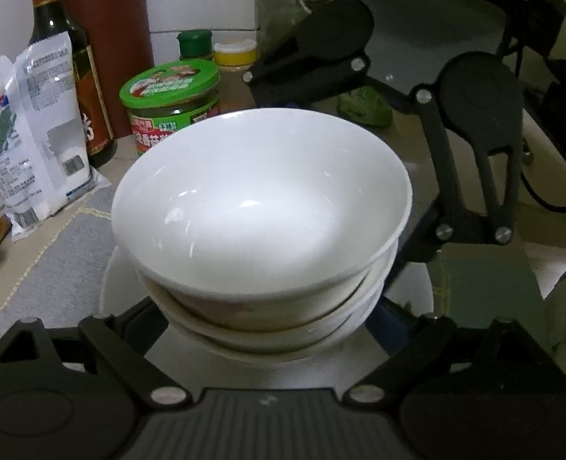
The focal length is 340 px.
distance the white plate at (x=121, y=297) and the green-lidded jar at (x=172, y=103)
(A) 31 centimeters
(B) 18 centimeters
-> B
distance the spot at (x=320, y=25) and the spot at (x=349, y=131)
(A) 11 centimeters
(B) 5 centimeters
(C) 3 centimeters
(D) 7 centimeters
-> D
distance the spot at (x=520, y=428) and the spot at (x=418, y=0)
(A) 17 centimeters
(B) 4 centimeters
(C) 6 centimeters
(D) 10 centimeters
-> A
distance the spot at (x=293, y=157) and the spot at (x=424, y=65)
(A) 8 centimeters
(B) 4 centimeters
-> A
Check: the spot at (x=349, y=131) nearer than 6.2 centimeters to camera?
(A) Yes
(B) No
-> B
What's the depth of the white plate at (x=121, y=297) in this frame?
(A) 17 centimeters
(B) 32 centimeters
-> A
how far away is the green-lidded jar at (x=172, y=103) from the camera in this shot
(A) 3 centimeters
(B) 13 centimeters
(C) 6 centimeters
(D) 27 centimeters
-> D
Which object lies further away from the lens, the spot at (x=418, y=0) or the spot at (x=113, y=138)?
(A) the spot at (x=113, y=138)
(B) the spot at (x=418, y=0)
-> A
